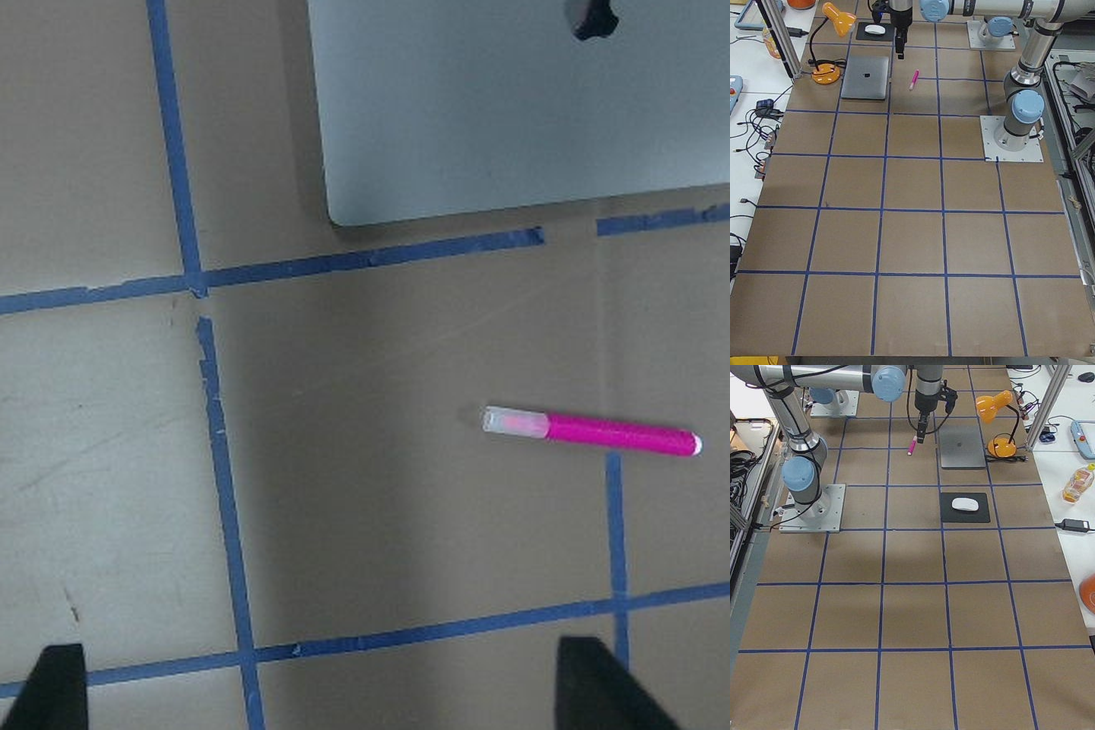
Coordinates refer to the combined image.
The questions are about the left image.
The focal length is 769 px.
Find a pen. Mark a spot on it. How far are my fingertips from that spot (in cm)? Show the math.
Where the fingertips would meet: at (316, 657), depth ~ 16.0 cm
Pen: at (589, 428), depth ~ 46.2 cm
Ahead = object depth - fingertip depth = 46.2 - 16.0 = 30.2 cm
Right of the fingertips ~ 18.8 cm
Down from the fingertips ~ -2.9 cm
Total distance = sqrt(ahead**2 + right**2 + down**2) = sqrt(30.2**2 + 18.8**2 + (-2.9)**2) = 35.7 cm
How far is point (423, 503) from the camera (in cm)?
47.7
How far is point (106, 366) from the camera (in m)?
0.45
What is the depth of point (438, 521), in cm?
47.9
